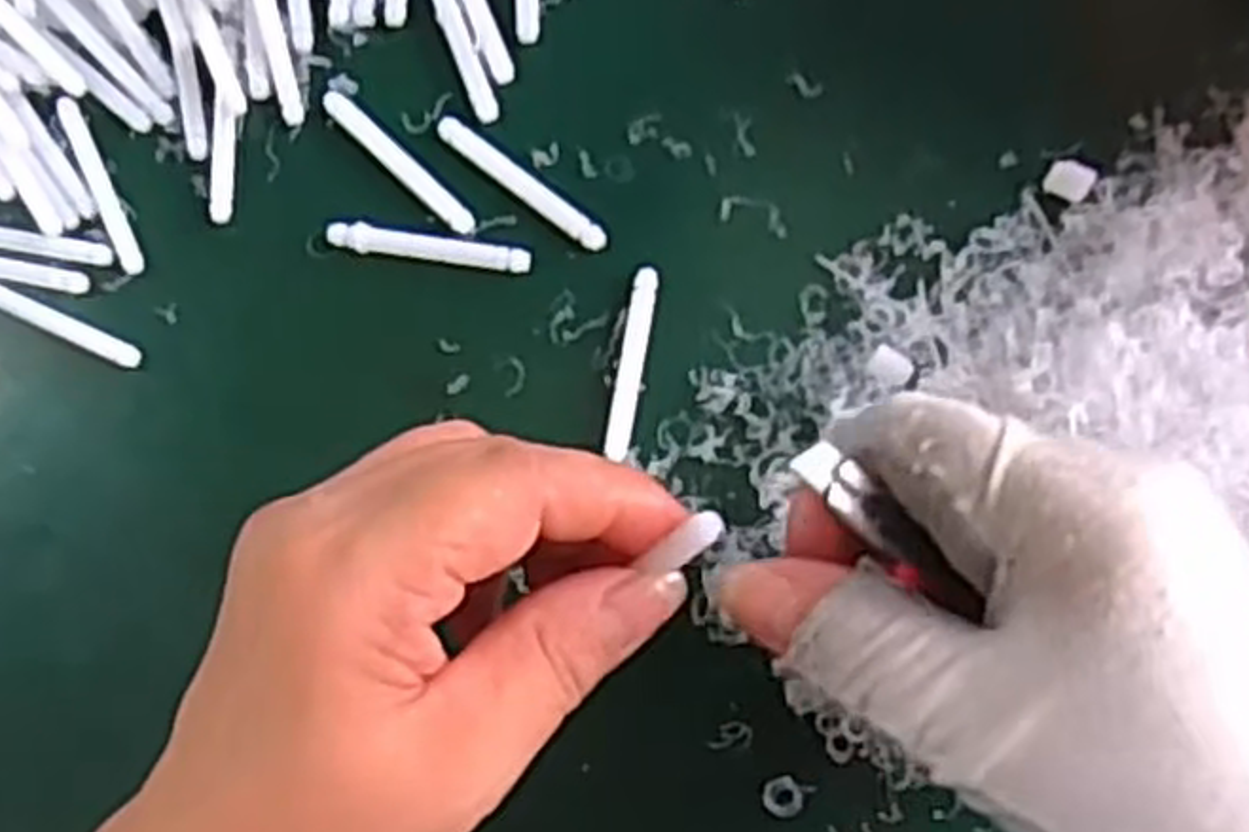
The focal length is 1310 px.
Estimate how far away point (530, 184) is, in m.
0.376
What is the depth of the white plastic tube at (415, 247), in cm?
38.0
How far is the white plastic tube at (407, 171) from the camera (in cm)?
38.4
